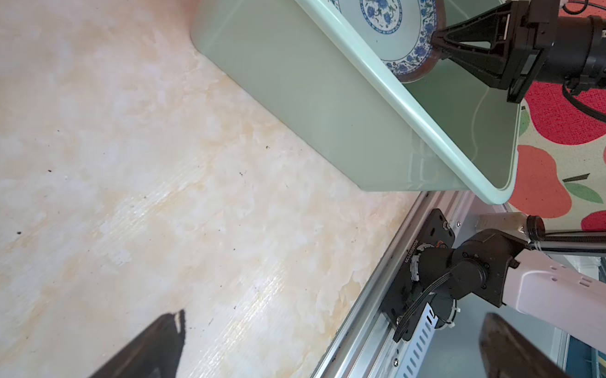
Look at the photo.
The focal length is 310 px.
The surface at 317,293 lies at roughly 39.4 centimeters from the camera.
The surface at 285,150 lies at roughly 38.7 centimeters from the camera.
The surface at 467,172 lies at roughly 26.1 centimeters from the camera.
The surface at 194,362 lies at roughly 31.8 centimeters from the camera.
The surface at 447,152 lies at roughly 25.0 centimeters from the camera.
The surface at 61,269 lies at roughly 27.3 centimeters from the camera.
